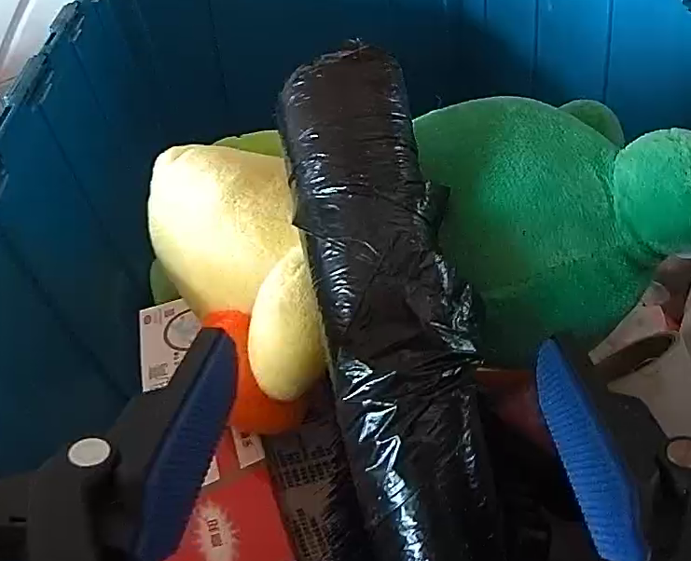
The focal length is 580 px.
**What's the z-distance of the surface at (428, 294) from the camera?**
13cm

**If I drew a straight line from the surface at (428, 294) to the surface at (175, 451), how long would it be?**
7cm

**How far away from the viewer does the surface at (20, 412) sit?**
19cm

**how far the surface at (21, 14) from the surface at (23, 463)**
65cm

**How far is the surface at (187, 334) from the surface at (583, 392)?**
16cm

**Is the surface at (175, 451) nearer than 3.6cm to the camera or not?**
Nope

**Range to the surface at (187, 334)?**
22cm

